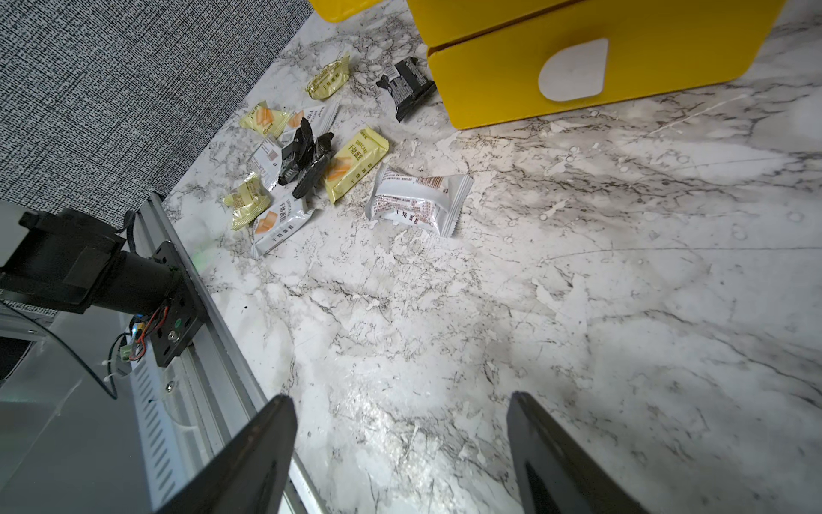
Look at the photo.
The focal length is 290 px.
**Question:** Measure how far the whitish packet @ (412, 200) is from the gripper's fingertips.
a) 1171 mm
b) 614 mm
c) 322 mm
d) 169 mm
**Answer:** d

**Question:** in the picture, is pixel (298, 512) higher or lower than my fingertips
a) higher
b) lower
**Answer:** b

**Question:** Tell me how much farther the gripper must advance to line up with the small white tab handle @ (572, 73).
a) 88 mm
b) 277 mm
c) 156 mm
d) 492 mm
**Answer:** c

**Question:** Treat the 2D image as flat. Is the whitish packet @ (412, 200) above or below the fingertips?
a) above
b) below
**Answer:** a

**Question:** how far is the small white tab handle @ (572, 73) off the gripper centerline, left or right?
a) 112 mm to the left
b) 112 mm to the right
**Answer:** b

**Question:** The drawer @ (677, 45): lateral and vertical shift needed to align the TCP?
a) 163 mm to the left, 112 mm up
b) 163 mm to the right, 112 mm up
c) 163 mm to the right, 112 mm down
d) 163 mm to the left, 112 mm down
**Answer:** b

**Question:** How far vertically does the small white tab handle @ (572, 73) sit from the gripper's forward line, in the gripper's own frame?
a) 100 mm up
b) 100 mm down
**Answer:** a

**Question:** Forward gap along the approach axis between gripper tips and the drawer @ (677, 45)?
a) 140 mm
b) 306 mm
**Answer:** a

